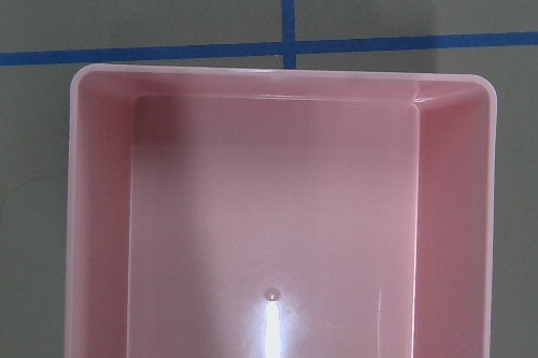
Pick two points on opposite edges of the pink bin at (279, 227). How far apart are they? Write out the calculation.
Actual size ≈ 24.6 cm
Edges: (69, 224), (491, 234)
Size in pixels = √((491 - 69)² + (234 - 224)²) = 422 px
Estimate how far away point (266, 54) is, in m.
0.39
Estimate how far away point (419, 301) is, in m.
0.38
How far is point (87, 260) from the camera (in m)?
0.31
